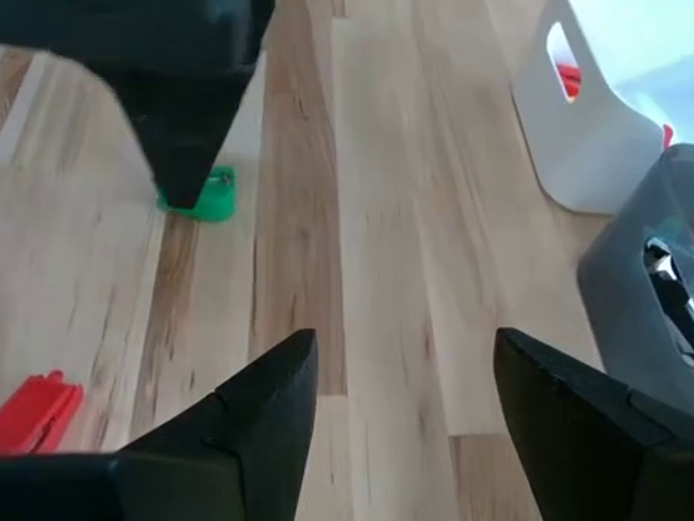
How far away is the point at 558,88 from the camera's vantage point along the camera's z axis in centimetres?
27.9

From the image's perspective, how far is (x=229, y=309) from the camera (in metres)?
0.22

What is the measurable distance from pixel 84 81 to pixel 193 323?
16.8 centimetres

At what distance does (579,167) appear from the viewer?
267 mm

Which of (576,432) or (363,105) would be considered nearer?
(576,432)

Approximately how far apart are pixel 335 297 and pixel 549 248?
13.1 centimetres

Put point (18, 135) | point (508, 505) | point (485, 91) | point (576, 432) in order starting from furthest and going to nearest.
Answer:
point (485, 91)
point (18, 135)
point (508, 505)
point (576, 432)

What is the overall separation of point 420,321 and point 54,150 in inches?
8.16

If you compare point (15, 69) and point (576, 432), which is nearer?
point (576, 432)

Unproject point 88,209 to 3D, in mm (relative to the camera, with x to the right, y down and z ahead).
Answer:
(-126, -25, 240)

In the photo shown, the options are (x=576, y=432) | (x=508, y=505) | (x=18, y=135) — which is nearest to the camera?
(x=576, y=432)

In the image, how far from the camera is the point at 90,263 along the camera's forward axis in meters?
0.23

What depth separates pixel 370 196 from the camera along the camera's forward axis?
273 mm

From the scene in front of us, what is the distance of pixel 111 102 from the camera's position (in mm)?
278

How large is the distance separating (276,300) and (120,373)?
0.07m

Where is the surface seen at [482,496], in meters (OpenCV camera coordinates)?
(0.057, 0.099, 0.198)

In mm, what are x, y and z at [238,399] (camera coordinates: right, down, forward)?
(-16, 21, 72)

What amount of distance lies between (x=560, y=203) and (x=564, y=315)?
0.08m

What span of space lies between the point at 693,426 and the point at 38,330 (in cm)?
22.7

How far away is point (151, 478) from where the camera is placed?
40mm

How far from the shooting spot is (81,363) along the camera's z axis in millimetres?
202

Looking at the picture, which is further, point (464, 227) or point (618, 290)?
point (464, 227)

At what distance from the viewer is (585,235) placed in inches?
11.19
